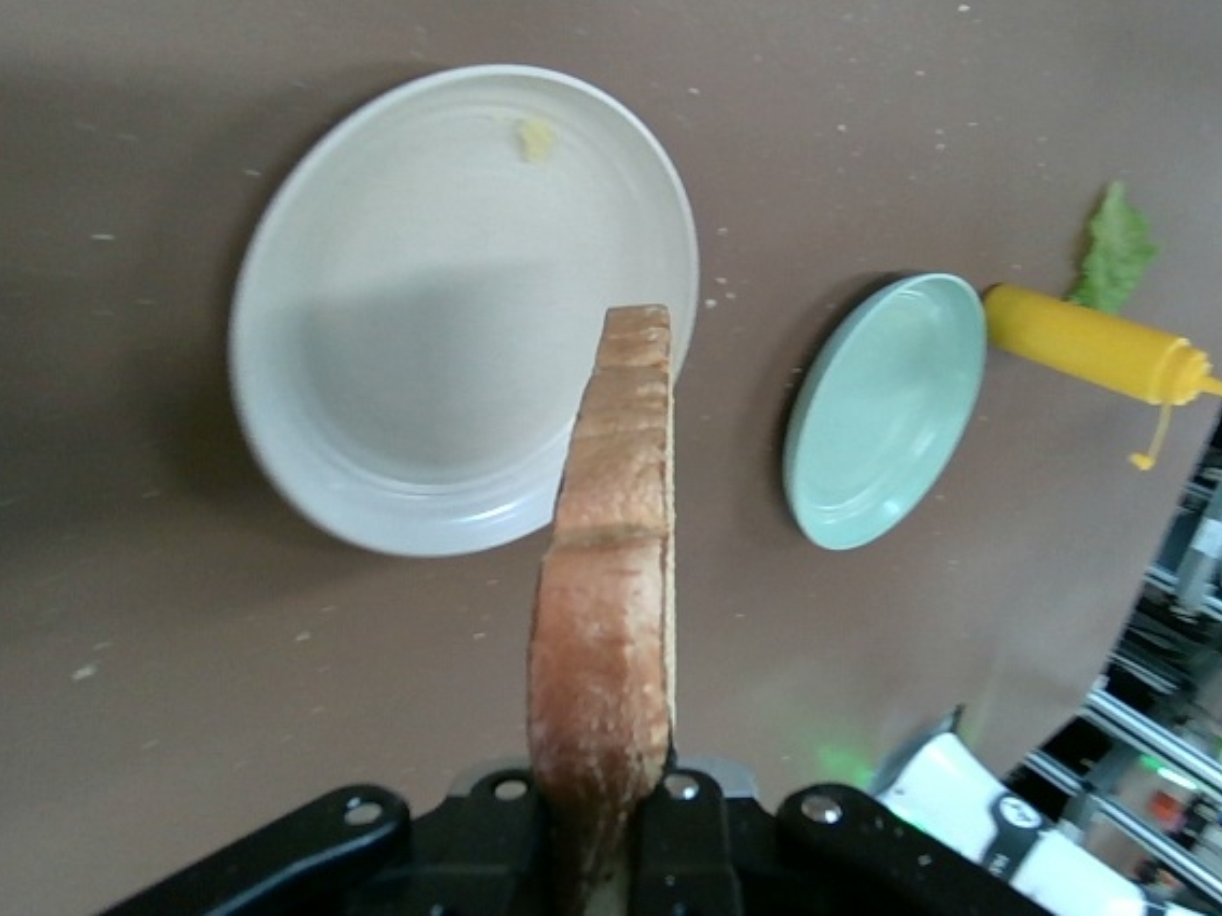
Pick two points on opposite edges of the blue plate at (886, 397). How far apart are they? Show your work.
Physical size ≈ 19.7 cm
Edge pixels: (815, 543), (949, 275)
Size in the image = √((949 − 815)² + (543 − 275)²) = 300 px
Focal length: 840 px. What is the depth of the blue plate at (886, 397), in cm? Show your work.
Distance from the camera = focal length × physical size / size in the image = 840 × 19.7 / 300 = 55.2 cm
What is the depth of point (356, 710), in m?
0.39
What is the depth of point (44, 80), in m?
0.23
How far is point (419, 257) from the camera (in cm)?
31.2
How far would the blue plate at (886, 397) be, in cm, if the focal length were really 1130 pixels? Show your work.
Distance from the camera = focal length × physical size / size in the image = 1130 × 19.7 / 300 = 74.2 cm
